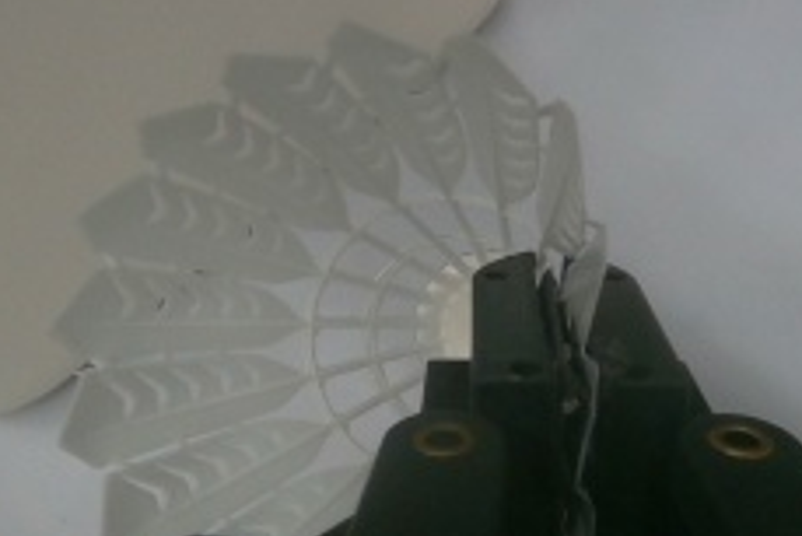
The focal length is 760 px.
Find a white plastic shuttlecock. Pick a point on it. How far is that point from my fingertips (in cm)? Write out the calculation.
Where the fingertips would meet: pixel (531, 323), depth ≈ 11.2 cm
White plastic shuttlecock: pixel (372, 169), depth ≈ 16.0 cm
Forward = object depth - fingertip depth = 16.0 - 11.2 = 4.8 cm
Right of the fingertips ≈ -3.0 cm
Down from the fingertips ≈ -2.9 cm
Total distance = √(forward² + right² + down²) = √(4.8² + (-3.0)² + (-2.9)²) = 6.4 cm
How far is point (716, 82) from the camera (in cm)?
26.1
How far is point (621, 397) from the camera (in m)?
0.078
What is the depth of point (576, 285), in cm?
10.6
